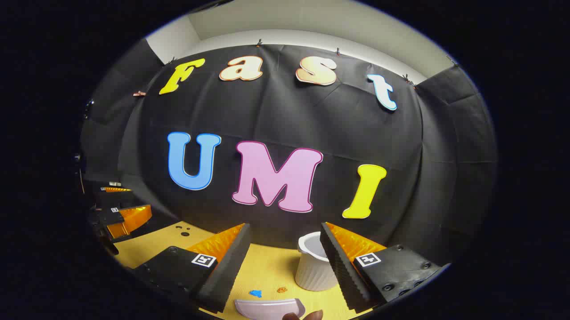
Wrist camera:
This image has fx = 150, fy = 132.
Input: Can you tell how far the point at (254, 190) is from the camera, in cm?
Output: about 51.7 centimetres
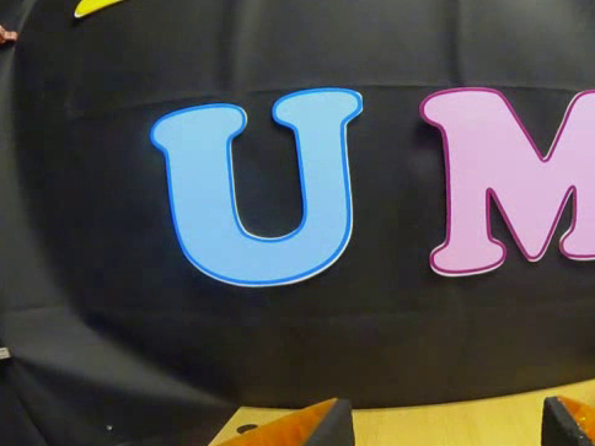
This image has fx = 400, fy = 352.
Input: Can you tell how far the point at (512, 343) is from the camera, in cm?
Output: about 52.3 centimetres
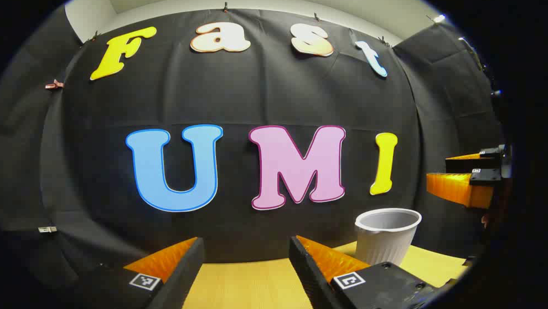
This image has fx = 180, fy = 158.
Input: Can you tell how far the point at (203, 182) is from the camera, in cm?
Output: about 49.0 centimetres
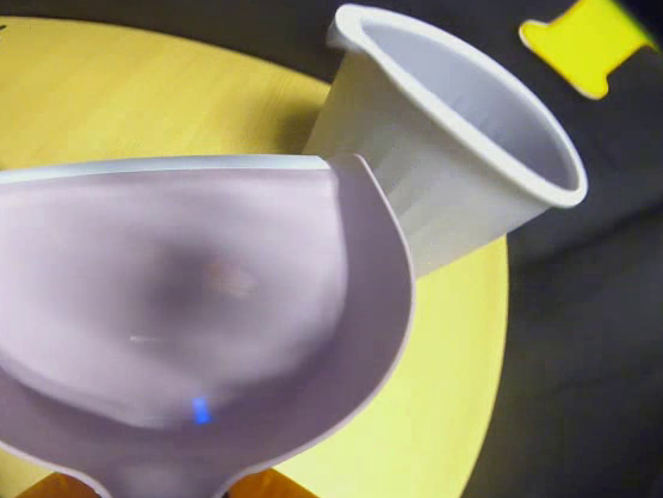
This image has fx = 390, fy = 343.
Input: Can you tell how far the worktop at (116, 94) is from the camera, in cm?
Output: about 40.7 centimetres
